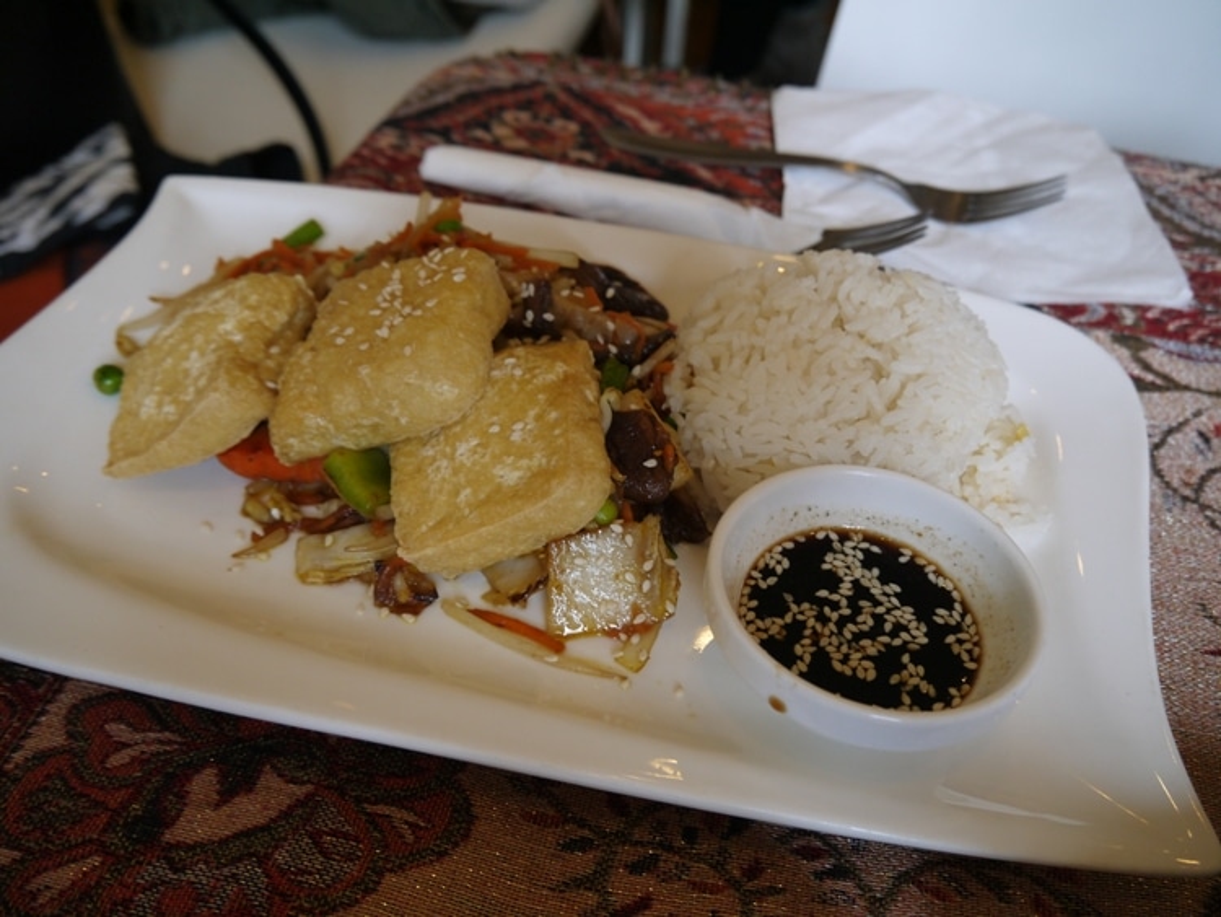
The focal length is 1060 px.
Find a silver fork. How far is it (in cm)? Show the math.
Location: (912, 193)
Endpoints: (603, 134), (1059, 199)
Apparent size = sqrt((1059 - 603)**2 + (199 - 134)**2) = 461 px
Physical size ~ 17.7 cm
Distance from the camera = focal length * physical size / apparent size = 1060 * 17.7 / 461 = 40.7 cm
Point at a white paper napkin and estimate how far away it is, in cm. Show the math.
Location: (984, 155)
Endpoints: (772, 113), (1185, 276)
Apparent size = sqrt((1185 - 772)**2 + (276 - 113)**2) = 444 px
Physical size ~ 17.6 cm
Distance from the camera = focal length * physical size / apparent size = 1060 * 17.6 / 444 = 42.0 cm
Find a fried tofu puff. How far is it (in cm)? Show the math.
Location: (391, 355)
Endpoints: (272, 447), (498, 272)
Apparent size = sqrt((498 - 272)**2 + (447 - 272)**2) = 286 px
Physical size ~ 7.6 cm
Distance from the camera = focal length * physical size / apparent size = 1060 * 7.6 / 286 = 28.2 cm
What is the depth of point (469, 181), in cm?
40.4
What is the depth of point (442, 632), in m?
0.282
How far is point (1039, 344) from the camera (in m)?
0.346
